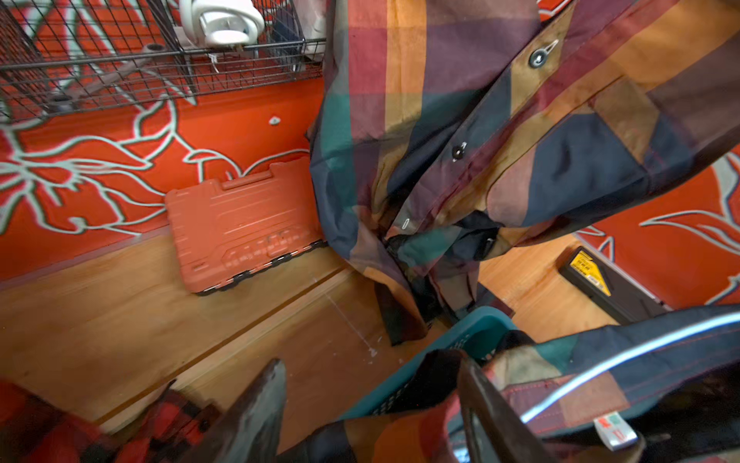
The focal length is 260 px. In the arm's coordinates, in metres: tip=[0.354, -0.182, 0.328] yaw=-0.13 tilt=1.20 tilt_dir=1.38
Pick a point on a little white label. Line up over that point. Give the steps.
Little white label: pixel (618, 436)
Going straight down, the gripper lands at: (342, 443)
Offset right in the image ≈ 0.155 m
Offset up in the image ≈ -0.013 m, ignoring height (the point only appears above the landing spot because of the viewpoint)
Image right, in the arm's axes = (cos(yaw), sin(yaw)) = (cos(-0.13), sin(-0.13)) = (0.992, -0.130)
Image up, in the arm's axes = (-sin(yaw), cos(yaw)) = (0.130, 0.992)
Move = offset right × image right + offset up × image up = 0.155 × (0.992, -0.130) + (-0.013) × (0.130, 0.992) = (0.152, -0.033) m
New position = tip + move = (0.354, -0.182) + (0.152, -0.033) = (0.506, -0.215) m
Distance to move = √(0.152² + (-0.033)²) = 0.156 m
Lined up to begin with (within 0.02 m)? 0.156 ≥ 0.02, so no
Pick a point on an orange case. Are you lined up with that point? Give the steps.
Orange case: pixel (245, 222)
Going straight down, the gripper lands at: (342, 443)
Offset right in the image ≈ -0.185 m
Offset up in the image ≈ 0.267 m
Image right, in the arm's axes = (cos(yaw), sin(yaw)) = (cos(-0.13), sin(-0.13)) = (0.992, -0.130)
Image up, in the arm's axes = (-sin(yaw), cos(yaw)) = (0.130, 0.992)
Move = offset right × image right + offset up × image up = -0.185 × (0.992, -0.130) + 0.267 × (0.130, 0.992) = (-0.149, 0.289) m
New position = tip + move = (0.354, -0.182) + (-0.149, 0.289) = (0.205, 0.107) m
Distance to move = √((-0.149)² + 0.289²) = 0.325 m
Lined up (within 0.02 m)? 0.325 ≥ 0.02, so no
